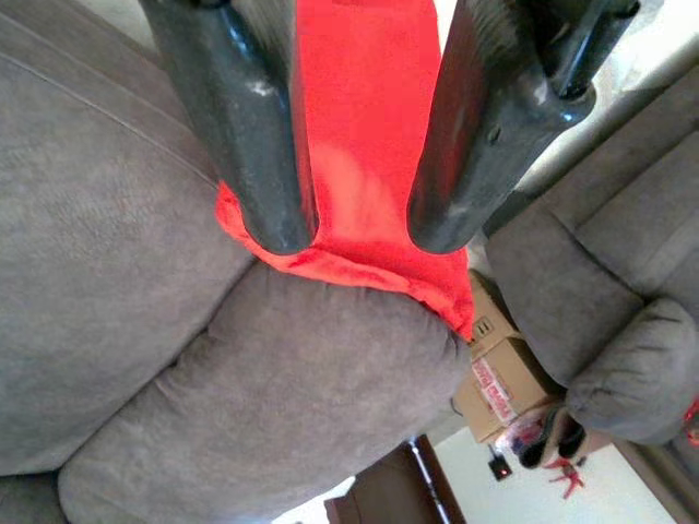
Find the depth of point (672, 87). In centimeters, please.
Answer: Approximately 89.4cm.
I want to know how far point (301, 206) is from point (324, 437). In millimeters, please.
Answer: Best guess: 466mm.
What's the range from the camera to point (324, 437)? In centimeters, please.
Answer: The camera is 49.5cm from point (324, 437).
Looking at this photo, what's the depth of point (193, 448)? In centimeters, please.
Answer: That's 51.0cm.
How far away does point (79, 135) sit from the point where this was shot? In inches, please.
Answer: 13.0in from the camera.
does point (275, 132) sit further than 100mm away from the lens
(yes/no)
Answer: no
